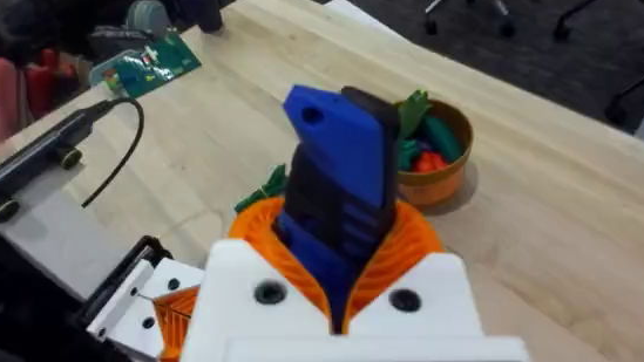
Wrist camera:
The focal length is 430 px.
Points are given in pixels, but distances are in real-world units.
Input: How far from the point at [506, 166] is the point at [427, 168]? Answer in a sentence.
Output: In the real scene, the point at [427, 168] and the point at [506, 166] are separated by 0.144 metres, point to point.
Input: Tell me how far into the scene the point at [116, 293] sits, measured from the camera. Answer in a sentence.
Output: The z-distance from the camera to the point at [116, 293] is 0.379 metres.
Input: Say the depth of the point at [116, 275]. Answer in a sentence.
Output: The depth of the point at [116, 275] is 0.390 metres.
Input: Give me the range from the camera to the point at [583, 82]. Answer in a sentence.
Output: From where the picture was taken, the point at [583, 82] is about 1.693 metres away.
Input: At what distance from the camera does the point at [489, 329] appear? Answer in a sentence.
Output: Measured from the camera, the point at [489, 329] is 0.503 metres away.
